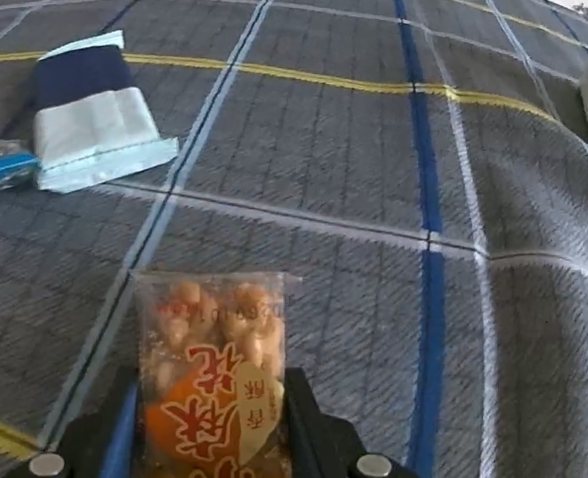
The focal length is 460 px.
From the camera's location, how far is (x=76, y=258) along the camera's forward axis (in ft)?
0.50

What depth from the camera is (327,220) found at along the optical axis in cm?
17.4

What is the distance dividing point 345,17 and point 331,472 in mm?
313

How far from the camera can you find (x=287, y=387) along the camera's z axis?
0.10 metres

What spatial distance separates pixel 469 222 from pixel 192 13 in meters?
0.24

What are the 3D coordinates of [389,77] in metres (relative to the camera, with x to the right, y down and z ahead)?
(0.058, -0.092, 0.248)

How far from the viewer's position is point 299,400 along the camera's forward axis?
98 millimetres

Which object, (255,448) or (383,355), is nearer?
(255,448)

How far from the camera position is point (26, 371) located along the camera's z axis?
0.12 meters

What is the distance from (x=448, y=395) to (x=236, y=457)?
0.07 metres

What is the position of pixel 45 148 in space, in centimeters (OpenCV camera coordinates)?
(-10.1, -3.9, 16.5)

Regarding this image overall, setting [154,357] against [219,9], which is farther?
[219,9]

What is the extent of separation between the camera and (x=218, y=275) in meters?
0.13

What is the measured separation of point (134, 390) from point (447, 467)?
0.09m

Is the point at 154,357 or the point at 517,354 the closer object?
the point at 154,357

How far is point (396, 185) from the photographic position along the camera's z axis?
0.19m

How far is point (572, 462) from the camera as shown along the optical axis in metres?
0.12

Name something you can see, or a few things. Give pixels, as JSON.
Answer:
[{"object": "clear peanut snack packet", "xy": [218, 414]}]
